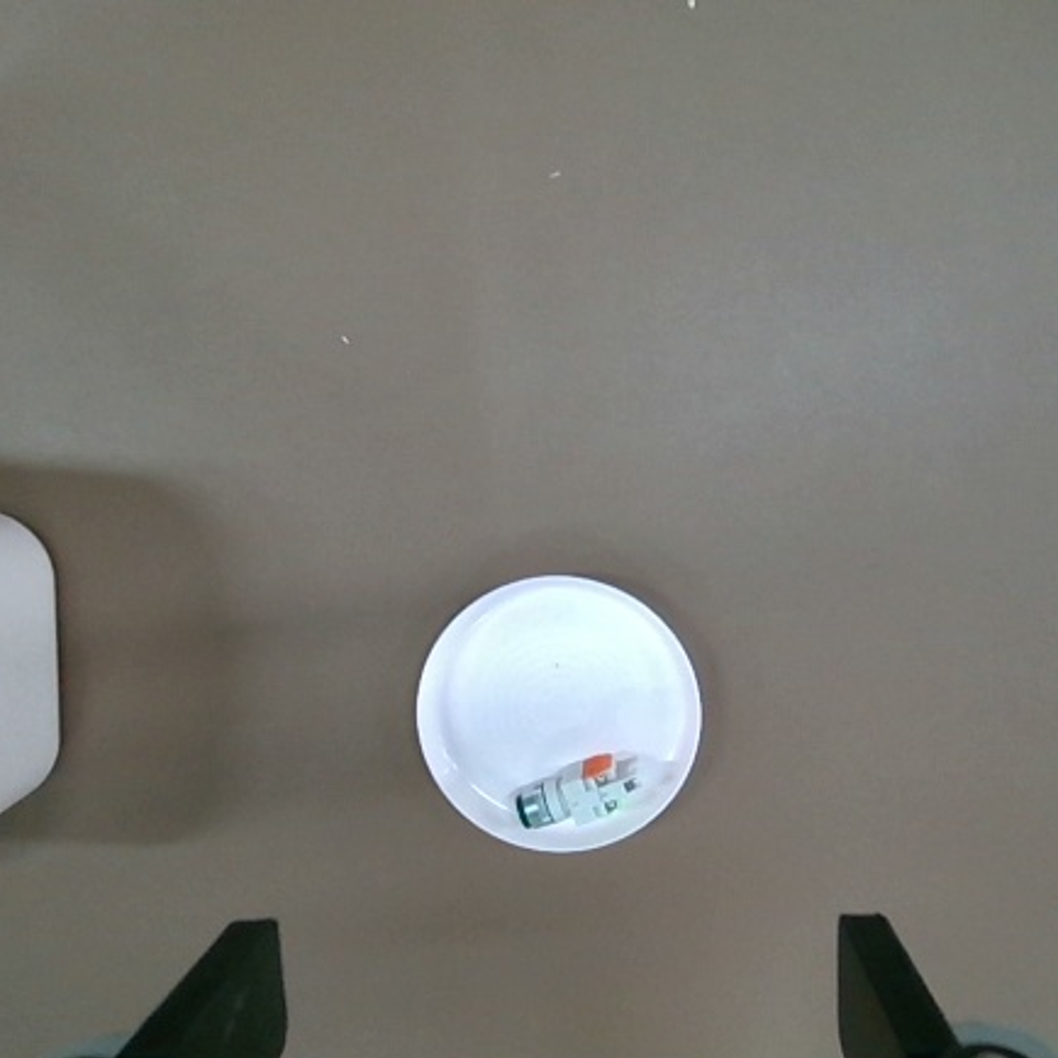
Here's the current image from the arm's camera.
**Question:** Verify: width of the white plate > 0.32 meters? Reply YES or NO.
**Answer:** NO.

